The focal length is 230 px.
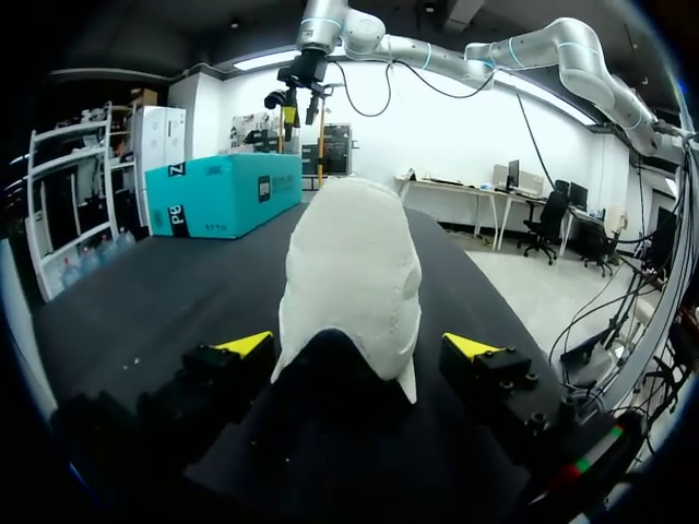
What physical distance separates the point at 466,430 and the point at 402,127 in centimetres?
319.2

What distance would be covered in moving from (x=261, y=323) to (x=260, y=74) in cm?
391.1

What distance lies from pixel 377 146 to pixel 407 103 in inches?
30.36

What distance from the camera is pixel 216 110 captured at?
2.627m

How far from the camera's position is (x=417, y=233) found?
0.457 meters

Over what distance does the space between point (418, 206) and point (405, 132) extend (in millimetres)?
1097

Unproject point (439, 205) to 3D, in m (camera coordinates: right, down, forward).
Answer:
(1.247, -0.748, 3.172)

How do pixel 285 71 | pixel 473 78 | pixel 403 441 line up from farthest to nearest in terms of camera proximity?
pixel 473 78, pixel 285 71, pixel 403 441

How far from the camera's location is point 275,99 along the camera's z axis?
78.10 inches

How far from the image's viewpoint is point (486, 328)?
0.185 meters

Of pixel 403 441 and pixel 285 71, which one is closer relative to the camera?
pixel 403 441

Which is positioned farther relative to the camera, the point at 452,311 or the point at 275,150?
the point at 275,150

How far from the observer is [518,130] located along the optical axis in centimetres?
239.3

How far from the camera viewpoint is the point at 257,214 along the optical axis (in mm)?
448

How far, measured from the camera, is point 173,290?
0.213 metres

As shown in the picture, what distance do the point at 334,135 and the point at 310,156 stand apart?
0.394 meters

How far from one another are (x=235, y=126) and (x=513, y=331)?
391.1 centimetres

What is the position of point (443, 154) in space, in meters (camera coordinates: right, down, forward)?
(1.209, -1.386, 2.740)

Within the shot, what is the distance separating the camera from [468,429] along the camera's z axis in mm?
94

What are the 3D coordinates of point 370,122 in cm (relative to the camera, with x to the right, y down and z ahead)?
(21.1, -177.1, 267.6)

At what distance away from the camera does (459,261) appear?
332mm

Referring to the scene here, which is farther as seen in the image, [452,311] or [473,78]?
[473,78]

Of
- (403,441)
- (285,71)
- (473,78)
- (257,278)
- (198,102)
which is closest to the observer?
(403,441)
